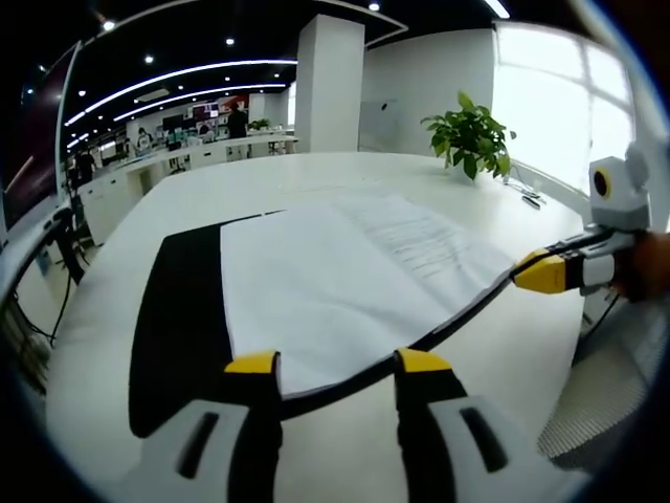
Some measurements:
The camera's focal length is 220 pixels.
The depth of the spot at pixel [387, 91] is 272 cm.
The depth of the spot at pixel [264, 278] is 22 cm.
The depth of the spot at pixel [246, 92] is 490 cm.
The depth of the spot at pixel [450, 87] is 188 cm.
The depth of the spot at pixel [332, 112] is 245 cm.
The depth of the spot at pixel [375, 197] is 43 cm.
